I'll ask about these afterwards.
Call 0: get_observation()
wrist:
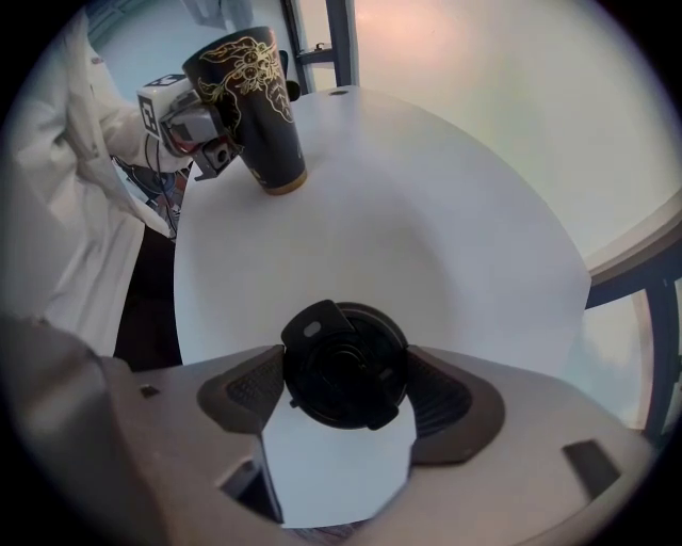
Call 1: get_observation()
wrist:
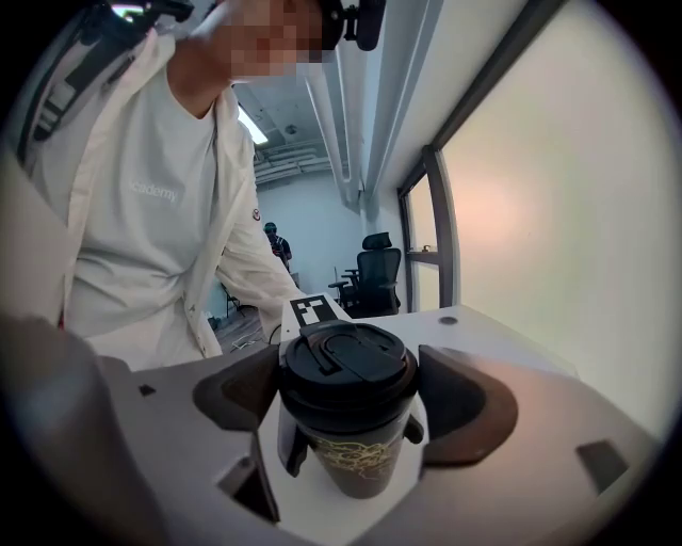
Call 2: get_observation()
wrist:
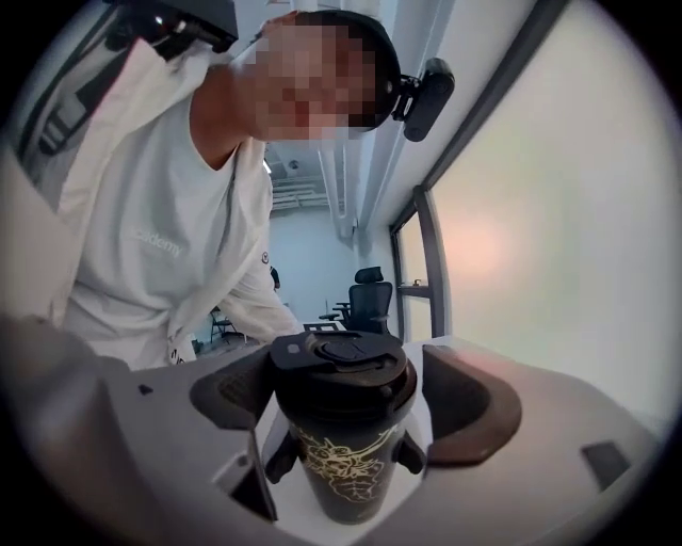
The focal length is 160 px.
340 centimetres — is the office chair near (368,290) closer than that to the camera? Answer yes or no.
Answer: yes
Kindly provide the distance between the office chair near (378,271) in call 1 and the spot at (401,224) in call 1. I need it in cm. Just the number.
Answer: 89.0
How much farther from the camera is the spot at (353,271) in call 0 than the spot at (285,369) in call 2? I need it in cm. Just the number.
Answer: 8.1
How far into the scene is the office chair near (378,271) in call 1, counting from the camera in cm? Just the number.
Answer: 179.8
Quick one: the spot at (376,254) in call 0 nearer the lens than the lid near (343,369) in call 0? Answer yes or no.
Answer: no
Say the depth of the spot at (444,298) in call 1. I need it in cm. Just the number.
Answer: 117.3
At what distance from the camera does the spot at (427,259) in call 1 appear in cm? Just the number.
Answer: 159.7
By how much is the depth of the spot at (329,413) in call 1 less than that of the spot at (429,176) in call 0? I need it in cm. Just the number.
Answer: 13.7
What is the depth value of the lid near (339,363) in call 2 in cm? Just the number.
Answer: 8.5
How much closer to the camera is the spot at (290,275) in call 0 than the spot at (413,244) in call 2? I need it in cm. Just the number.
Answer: 159.0
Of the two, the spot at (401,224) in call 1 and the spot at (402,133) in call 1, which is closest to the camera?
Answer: spot at (402,133) in call 1
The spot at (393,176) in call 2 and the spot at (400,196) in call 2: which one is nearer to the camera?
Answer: spot at (393,176) in call 2
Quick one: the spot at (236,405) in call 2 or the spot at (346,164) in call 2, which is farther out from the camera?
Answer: spot at (346,164) in call 2
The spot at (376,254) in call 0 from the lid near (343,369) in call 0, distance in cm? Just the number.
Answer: 11.4
